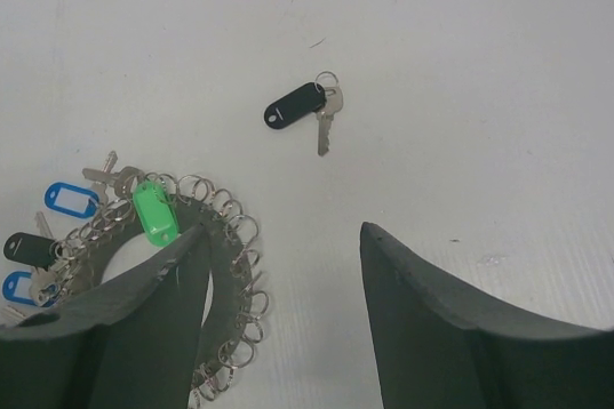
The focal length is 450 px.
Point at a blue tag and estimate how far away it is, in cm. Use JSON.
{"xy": [70, 199], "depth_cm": 34.1}
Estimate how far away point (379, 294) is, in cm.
12.1
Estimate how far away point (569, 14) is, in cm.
30.5
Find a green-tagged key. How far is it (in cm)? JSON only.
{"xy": [156, 215], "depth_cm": 31.2}
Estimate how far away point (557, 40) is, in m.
0.301
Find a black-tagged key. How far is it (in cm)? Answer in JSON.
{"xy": [305, 101], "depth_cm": 32.1}
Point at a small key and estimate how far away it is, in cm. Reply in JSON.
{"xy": [334, 93], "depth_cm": 32.3}
